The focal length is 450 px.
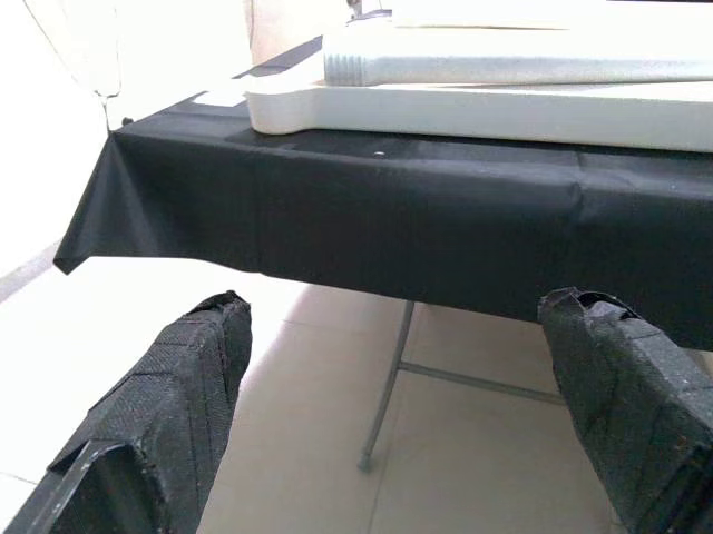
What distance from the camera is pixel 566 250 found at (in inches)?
11.37

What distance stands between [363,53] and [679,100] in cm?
22.2

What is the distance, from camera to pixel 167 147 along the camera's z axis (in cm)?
37.6

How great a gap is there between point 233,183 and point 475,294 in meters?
0.207

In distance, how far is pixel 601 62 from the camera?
0.320m

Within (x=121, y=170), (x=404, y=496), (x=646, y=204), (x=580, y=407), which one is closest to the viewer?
(x=580, y=407)

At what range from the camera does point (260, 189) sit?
0.352 metres

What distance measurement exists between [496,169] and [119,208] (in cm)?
32.4

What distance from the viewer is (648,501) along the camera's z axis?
0.226 feet

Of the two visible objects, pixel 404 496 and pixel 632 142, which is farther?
pixel 404 496

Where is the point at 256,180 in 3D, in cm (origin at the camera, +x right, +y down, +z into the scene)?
(-7.9, -6.5, 35.0)

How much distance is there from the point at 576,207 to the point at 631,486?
0.244 meters

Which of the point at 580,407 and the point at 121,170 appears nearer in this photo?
the point at 580,407

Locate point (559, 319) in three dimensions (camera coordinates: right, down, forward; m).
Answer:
(0.042, 0.012, 0.093)

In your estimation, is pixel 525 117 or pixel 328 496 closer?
pixel 525 117

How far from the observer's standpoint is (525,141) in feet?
1.121

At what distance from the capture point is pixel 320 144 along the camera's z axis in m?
0.350

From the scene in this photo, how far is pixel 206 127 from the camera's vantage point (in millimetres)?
401

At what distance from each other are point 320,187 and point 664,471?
0.291 meters

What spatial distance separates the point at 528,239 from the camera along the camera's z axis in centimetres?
29.3

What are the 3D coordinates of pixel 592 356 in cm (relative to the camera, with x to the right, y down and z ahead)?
(4.2, 1.7, 8.1)

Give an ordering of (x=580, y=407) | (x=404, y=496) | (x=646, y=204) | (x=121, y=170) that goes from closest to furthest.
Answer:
(x=580, y=407) → (x=646, y=204) → (x=121, y=170) → (x=404, y=496)

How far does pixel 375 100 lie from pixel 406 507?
0.785 m
